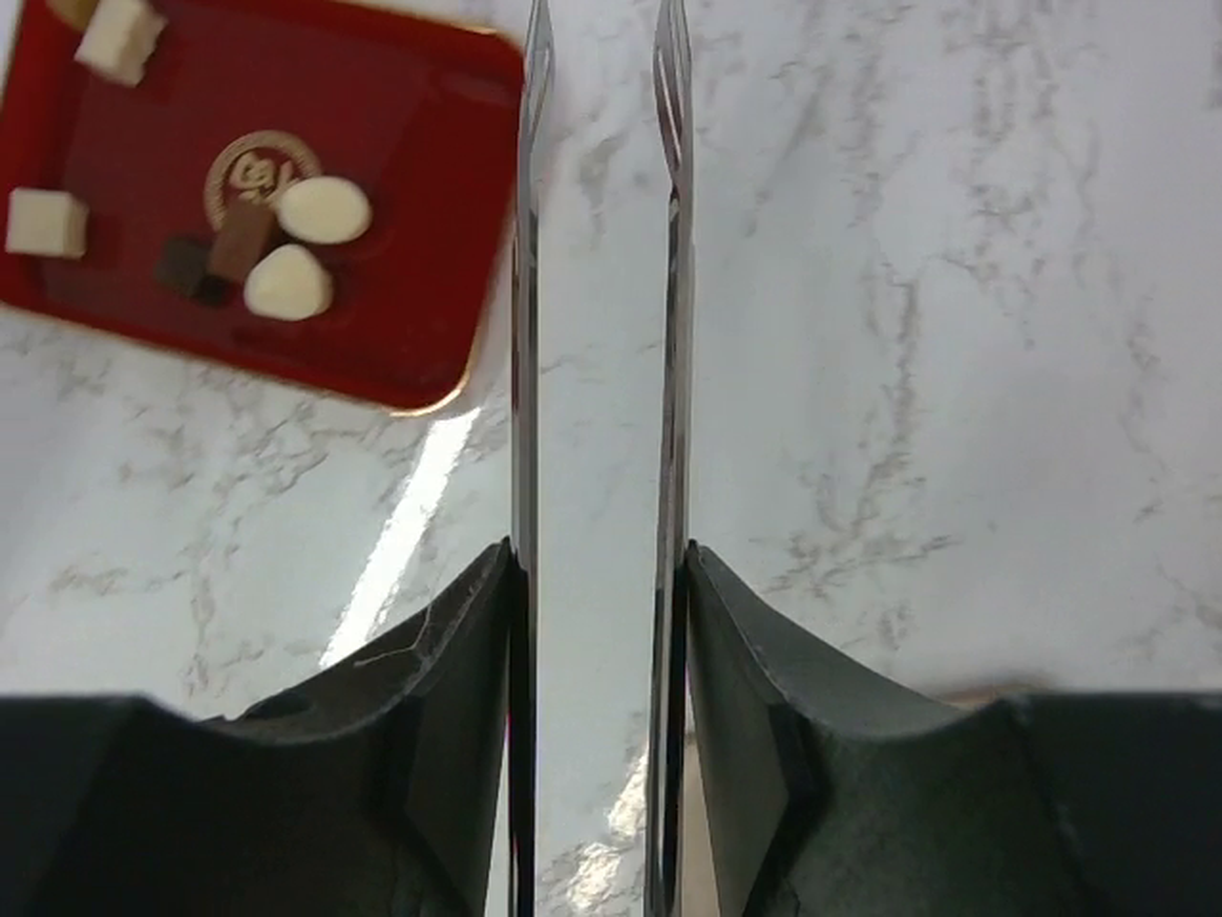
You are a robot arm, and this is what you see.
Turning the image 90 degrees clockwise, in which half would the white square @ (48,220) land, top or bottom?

Top

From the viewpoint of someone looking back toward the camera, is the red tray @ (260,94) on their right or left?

Right

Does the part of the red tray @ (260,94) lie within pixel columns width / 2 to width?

No

